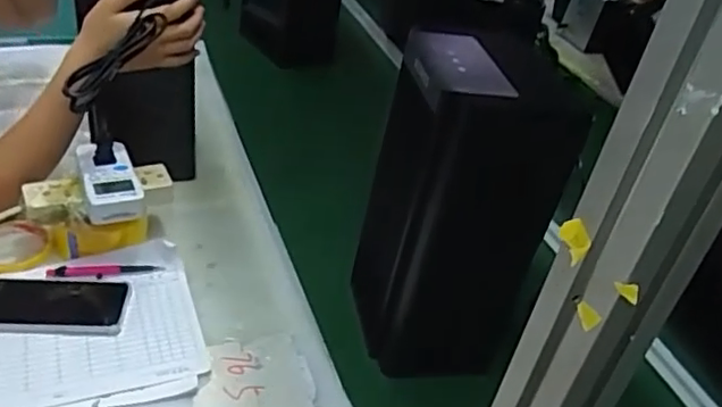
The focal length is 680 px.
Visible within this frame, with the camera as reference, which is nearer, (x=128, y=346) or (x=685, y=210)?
(x=685, y=210)

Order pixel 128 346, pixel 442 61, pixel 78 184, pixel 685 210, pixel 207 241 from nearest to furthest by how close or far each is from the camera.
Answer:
1. pixel 685 210
2. pixel 442 61
3. pixel 128 346
4. pixel 78 184
5. pixel 207 241

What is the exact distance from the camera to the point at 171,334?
2.513 ft

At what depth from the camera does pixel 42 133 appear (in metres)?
0.816

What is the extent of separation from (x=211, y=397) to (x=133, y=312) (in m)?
0.157

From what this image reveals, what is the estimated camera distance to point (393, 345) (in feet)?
2.641

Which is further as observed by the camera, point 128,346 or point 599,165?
point 128,346

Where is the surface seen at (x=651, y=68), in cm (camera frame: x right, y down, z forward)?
(10.8, -5.0, 25.3)

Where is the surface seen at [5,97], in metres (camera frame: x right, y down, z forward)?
(-0.619, -0.185, 1.180)

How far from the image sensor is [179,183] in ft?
3.273

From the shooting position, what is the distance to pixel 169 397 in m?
0.696

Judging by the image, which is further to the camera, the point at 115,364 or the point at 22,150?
the point at 22,150

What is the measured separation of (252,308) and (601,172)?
24.18 inches

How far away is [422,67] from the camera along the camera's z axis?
66.0 centimetres

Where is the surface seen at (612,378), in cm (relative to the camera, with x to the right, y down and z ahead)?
(12.2, 8.5, 33.0)

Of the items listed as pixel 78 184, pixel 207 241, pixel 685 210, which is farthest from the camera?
pixel 207 241

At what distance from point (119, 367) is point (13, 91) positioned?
2.305 ft

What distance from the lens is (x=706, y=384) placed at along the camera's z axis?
2.729ft

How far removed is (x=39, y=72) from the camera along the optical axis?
1.266 m

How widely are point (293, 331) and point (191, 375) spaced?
0.450 feet

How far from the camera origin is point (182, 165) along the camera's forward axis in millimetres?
1005

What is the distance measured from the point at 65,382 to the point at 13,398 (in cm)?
4.8

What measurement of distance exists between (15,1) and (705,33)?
1.156 m
